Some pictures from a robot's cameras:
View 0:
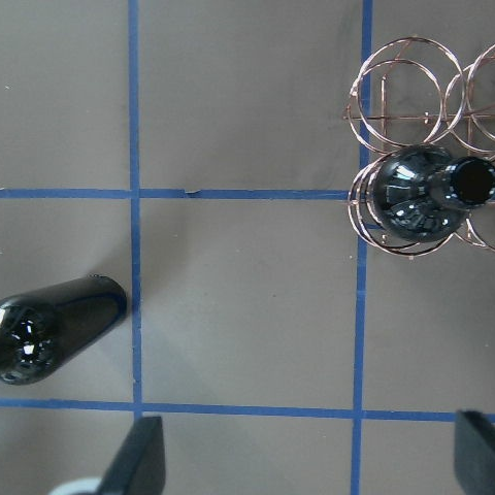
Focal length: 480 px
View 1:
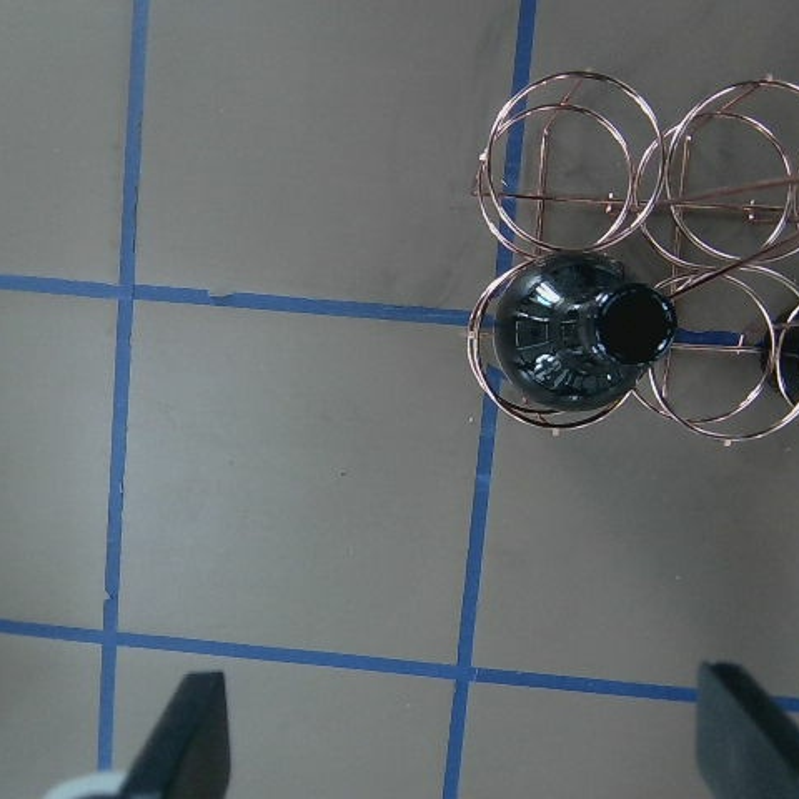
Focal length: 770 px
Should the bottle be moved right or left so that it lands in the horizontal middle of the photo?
Left
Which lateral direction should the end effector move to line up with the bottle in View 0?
Left
